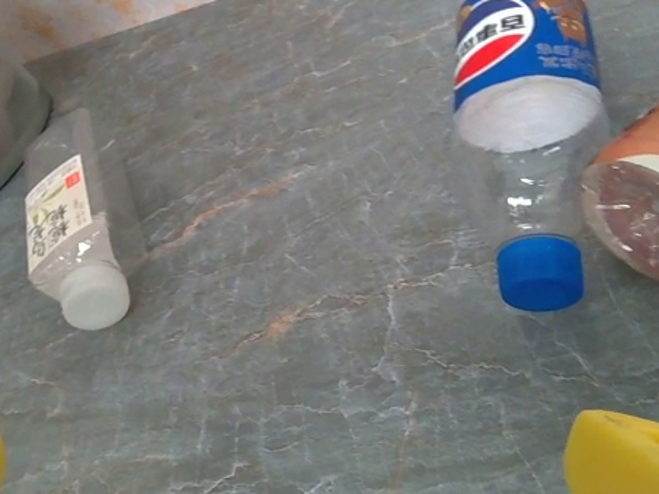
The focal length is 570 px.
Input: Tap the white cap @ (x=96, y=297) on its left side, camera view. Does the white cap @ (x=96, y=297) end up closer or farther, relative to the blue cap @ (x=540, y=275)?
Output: closer
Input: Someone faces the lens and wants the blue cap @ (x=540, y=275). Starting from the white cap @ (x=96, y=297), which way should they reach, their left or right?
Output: left
